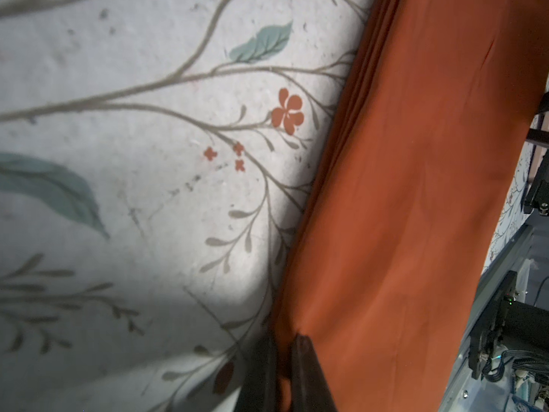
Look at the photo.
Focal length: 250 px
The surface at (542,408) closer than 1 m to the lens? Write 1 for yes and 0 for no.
1
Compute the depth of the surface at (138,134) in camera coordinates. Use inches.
2.6 in
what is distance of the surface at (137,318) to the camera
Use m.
0.070 m
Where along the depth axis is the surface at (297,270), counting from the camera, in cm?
9.8 cm
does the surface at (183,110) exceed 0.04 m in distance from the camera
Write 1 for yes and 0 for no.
1
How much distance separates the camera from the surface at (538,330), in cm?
32.3 cm
